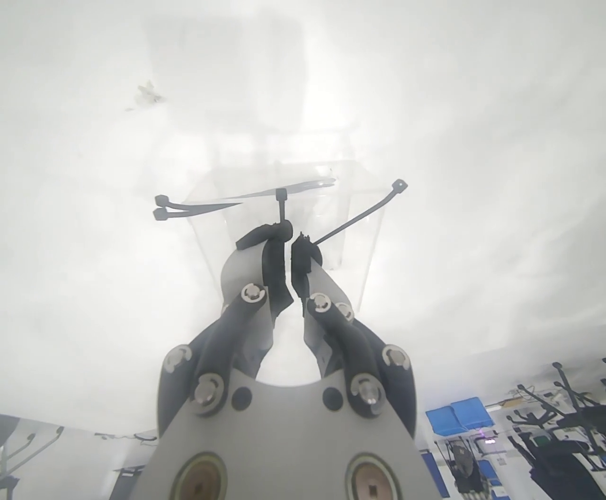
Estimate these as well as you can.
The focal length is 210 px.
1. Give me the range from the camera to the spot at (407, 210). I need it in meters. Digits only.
0.150
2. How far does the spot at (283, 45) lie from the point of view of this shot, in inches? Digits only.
3.7
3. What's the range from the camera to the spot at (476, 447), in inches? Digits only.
142.8
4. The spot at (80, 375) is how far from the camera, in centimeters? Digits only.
26.8
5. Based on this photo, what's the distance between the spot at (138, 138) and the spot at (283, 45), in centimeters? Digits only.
8.8
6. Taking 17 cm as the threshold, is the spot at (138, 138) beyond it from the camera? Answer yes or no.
No
